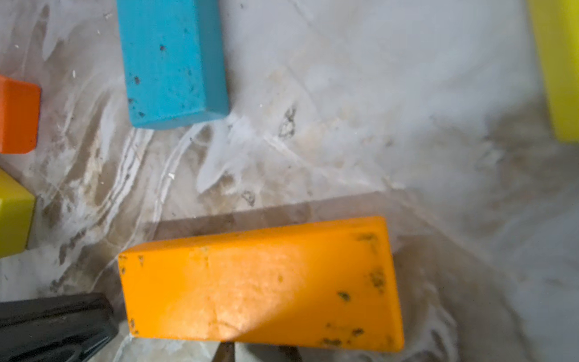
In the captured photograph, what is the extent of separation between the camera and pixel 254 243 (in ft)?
0.265

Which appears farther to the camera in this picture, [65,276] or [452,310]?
[65,276]

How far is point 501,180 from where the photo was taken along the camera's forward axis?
0.076 meters

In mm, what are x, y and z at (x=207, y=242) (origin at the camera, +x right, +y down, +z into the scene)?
(-25, 18, 88)

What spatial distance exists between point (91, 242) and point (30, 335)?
38mm

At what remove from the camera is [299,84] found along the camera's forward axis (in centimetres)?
8.8

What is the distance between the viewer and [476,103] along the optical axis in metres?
0.077

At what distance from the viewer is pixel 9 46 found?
0.126 meters

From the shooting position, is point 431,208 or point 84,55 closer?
point 431,208

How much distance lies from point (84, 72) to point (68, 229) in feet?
0.210

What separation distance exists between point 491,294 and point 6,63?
0.204 m

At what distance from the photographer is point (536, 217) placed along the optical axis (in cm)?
7.5

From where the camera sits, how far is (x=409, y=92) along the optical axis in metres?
0.080

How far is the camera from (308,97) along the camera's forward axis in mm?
88

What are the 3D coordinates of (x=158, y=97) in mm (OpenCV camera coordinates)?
(-39, -23, 86)

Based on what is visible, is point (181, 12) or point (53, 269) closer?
point (181, 12)

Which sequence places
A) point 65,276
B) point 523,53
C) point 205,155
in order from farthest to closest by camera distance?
point 65,276 → point 205,155 → point 523,53

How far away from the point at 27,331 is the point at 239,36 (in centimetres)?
11.3

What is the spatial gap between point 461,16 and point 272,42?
0.156ft

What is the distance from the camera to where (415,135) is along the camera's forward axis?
0.081 metres

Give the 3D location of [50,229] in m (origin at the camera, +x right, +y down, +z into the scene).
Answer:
(-0.111, 0.021, 0.127)

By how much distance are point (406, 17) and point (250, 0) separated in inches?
1.75

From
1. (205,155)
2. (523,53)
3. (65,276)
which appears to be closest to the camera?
(523,53)
